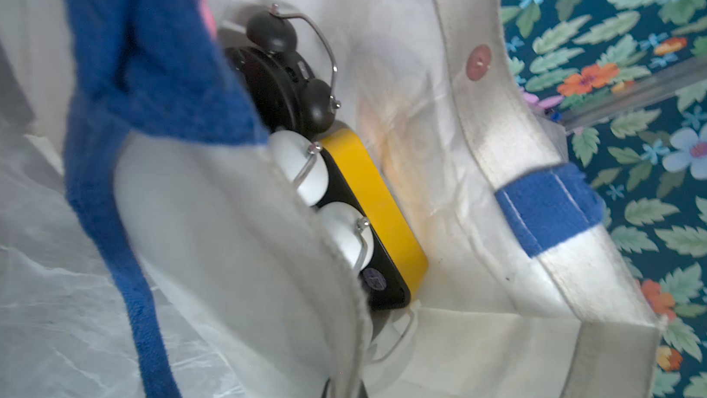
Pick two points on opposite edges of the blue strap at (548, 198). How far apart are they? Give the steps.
Physical size ≈ 4.0 cm
Edge pixels: (535, 172), (569, 238)
Size in the image = √((569 − 535)² + (238 − 172)²) = 74 px
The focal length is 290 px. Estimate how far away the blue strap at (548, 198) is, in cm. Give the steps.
Depth = focal length × physical size / size in the image = 290 × 4.0 / 74 = 15.7 cm
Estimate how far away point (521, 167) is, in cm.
16.4
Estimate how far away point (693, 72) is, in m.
0.488
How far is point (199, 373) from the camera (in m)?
0.251
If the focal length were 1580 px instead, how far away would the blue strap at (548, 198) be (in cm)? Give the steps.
Depth = focal length × physical size / size in the image = 1580 × 4.0 / 74 = 85.4 cm
